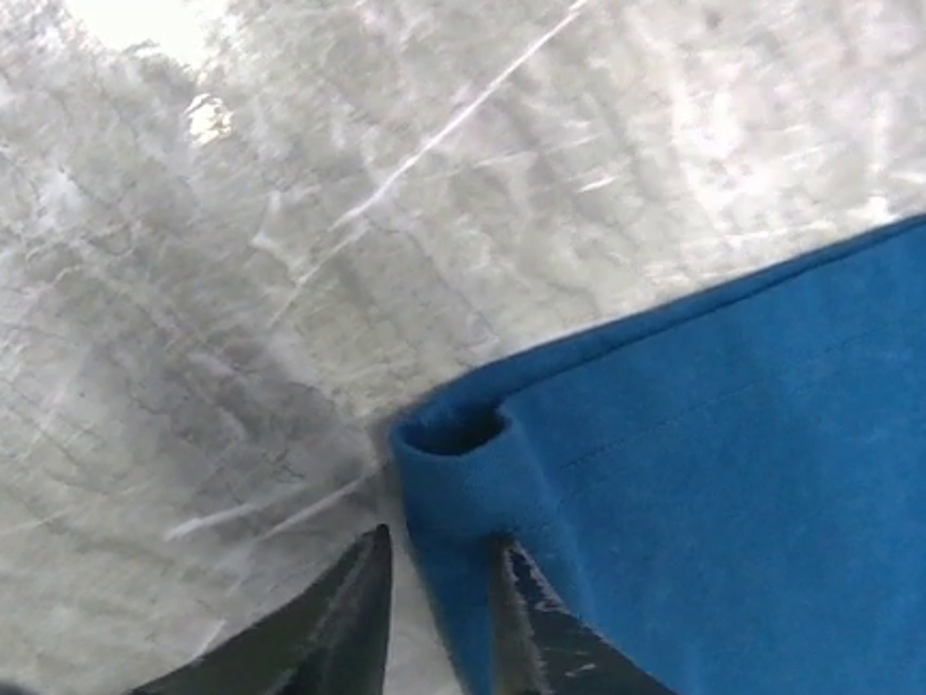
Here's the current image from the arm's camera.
Query: In order to align with the blue cloth at <847, 482>, should the arm translate left or right? Reply in plain English.
Result: Relative to the end effector, the blue cloth at <847, 482> falls on the right.
Query: How far does the TCP still need to travel forward to reach the level of the blue cloth at <847, 482>? Reply in plain English.
Result: Projected onto the approach axis, the distance from the fingertips to the blue cloth at <847, 482> comes to 4.1 centimeters.
